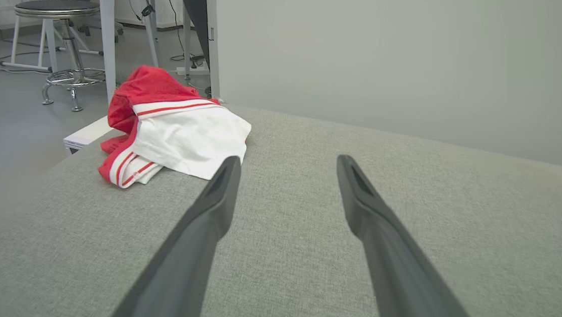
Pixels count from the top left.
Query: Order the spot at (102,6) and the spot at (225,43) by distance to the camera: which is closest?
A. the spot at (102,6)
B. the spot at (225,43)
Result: B
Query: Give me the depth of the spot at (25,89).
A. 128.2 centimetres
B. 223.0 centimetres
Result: A
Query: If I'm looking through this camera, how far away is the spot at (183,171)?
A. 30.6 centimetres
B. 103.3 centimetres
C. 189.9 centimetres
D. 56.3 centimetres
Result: A
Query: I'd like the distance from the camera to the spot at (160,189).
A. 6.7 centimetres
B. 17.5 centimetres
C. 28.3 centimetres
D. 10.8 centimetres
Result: C
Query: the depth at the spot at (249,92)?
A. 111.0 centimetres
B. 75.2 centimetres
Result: B
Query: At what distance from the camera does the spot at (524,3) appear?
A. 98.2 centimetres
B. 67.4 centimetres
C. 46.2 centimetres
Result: C
